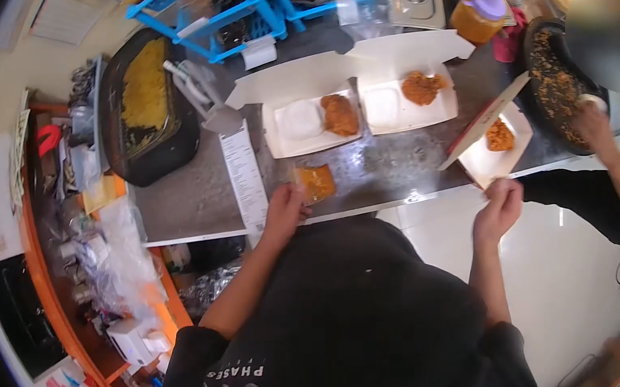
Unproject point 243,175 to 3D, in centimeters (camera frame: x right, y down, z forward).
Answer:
(-15.9, -4.2, 57.2)

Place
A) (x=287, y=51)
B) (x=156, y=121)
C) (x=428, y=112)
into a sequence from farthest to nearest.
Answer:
1. (x=156, y=121)
2. (x=287, y=51)
3. (x=428, y=112)

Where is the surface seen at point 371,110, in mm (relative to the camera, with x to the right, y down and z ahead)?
(117, -162, 452)

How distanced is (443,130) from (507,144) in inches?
6.25

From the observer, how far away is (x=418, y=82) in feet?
1.35

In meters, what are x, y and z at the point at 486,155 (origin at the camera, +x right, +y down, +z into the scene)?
(0.385, -0.081, 0.440)

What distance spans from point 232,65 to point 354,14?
0.32 meters

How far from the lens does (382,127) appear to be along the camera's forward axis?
0.46 metres

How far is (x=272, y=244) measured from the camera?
1.427ft

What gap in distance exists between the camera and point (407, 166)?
492 millimetres

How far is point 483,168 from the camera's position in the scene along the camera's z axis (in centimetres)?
45.0

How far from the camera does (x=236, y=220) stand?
58.5 cm

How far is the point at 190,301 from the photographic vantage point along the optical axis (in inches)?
45.12

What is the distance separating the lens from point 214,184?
599 mm

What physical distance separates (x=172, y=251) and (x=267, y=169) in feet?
3.98

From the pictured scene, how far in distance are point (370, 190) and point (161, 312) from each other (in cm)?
86.5

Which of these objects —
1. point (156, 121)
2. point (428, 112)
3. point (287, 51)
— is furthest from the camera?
point (156, 121)

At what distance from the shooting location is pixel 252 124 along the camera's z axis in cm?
55.0

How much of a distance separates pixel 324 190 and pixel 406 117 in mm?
231

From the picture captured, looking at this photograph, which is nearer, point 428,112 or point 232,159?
point 428,112

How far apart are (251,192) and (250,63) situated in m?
0.31
